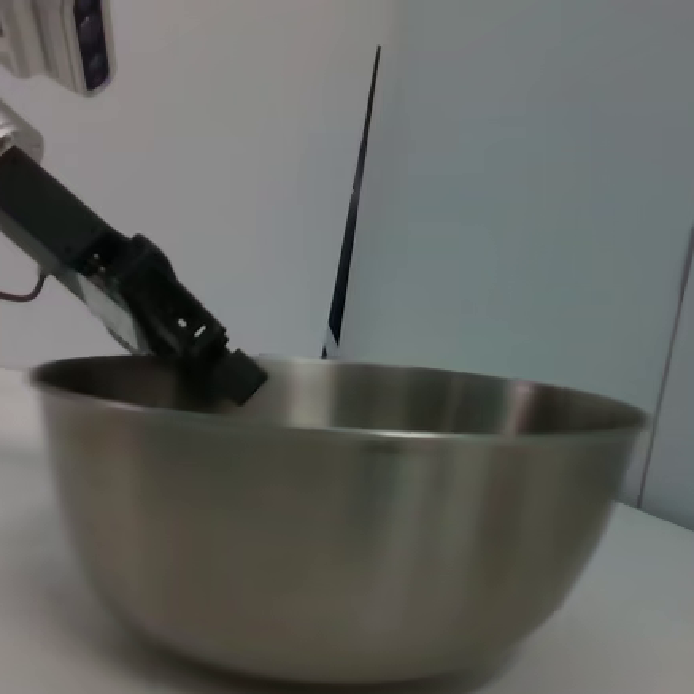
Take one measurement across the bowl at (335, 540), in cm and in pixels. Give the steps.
Physical size: about 17.8 cm
Edges: (63, 514), (603, 528)
Size in the image = sqrt((603 - 63)^2 + (528 - 514)^2) = 540 px
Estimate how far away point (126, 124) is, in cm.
78.5
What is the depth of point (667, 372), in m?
0.69
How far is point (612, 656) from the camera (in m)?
0.40
